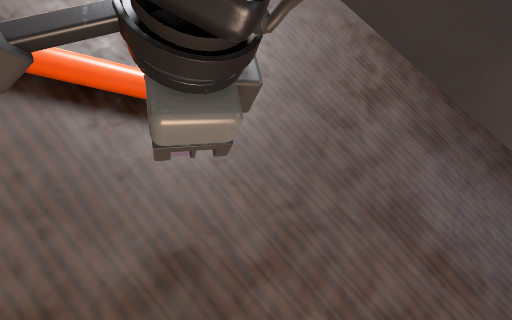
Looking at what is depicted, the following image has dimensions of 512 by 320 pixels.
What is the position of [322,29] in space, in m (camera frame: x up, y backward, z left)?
(0.291, -0.552, -0.148)

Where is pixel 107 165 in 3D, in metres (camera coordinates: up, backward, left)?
(-0.007, -0.313, 0.188)

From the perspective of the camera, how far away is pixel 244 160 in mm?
370

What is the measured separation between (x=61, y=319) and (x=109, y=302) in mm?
42

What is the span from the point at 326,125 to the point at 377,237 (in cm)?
20.0

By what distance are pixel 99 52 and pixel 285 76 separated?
0.304 meters

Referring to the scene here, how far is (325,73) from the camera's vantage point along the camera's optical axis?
497 millimetres

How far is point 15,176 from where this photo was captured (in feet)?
0.922

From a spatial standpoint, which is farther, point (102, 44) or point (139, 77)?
point (102, 44)

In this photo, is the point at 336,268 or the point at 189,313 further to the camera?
the point at 336,268

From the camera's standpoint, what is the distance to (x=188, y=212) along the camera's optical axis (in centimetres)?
31.8

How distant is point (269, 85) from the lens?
0.442m

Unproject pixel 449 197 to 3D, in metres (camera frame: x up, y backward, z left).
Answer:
(-0.069, -0.456, -0.356)

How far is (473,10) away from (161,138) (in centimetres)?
143.8

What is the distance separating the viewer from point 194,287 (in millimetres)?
287

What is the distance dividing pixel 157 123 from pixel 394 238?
15.84 inches

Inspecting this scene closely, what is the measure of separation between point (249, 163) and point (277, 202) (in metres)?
0.070

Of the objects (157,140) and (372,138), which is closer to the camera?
(157,140)

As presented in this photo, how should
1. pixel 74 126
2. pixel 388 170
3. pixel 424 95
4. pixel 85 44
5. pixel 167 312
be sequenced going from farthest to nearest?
pixel 424 95 → pixel 388 170 → pixel 85 44 → pixel 74 126 → pixel 167 312

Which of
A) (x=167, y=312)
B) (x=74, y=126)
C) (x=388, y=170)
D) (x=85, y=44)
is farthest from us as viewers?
(x=388, y=170)

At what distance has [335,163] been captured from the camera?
415 millimetres

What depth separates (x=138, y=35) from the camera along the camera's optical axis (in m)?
0.099

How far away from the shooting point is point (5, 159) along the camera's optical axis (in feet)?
0.935
